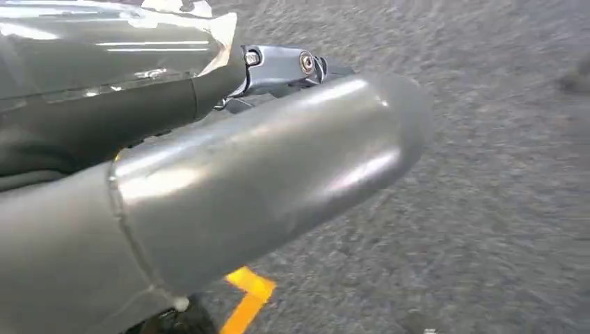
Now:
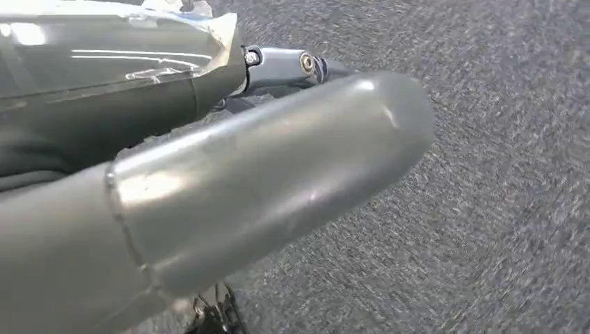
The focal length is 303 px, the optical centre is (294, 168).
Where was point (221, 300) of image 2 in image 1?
hidden
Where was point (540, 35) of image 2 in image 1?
[433, 25]
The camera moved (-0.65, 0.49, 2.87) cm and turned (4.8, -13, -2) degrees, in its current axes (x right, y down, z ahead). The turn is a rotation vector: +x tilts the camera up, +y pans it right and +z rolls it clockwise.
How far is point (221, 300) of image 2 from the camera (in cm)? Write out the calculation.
In image 1: hidden, so can't triangulate
Estimated depth ≈ 54.2 cm
